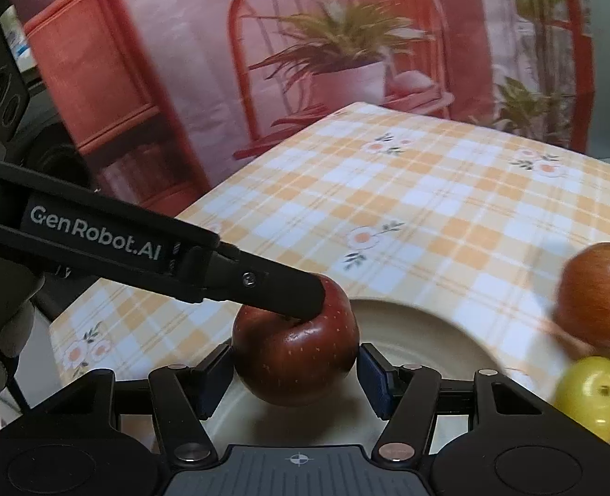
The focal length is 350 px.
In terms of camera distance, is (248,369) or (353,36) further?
(353,36)

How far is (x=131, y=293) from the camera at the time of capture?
322 mm

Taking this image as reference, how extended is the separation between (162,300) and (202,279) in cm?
24.4

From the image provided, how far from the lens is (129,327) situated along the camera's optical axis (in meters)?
0.285

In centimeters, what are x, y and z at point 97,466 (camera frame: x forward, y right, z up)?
(4.4, -3.6, -3.8)

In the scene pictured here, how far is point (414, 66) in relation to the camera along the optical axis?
0.586 metres

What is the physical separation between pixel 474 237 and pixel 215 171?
51.1cm

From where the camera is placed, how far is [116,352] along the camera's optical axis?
265mm

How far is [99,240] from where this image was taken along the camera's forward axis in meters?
0.072

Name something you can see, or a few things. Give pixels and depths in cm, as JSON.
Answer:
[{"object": "plate", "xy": [427, 330], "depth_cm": 18.5}]

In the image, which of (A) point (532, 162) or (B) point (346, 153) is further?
(B) point (346, 153)

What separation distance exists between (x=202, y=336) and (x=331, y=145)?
31.0cm

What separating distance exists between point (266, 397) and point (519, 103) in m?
0.837

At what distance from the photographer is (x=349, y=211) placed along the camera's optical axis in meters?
0.330

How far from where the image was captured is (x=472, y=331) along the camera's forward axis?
7.84 inches

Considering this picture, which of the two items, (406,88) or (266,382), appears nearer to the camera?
(266,382)

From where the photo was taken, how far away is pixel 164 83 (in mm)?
522

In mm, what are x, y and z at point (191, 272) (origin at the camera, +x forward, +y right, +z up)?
(85, -29, -6)
